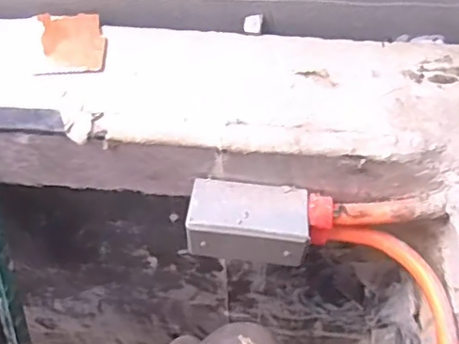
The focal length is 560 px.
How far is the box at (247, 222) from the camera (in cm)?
56.1
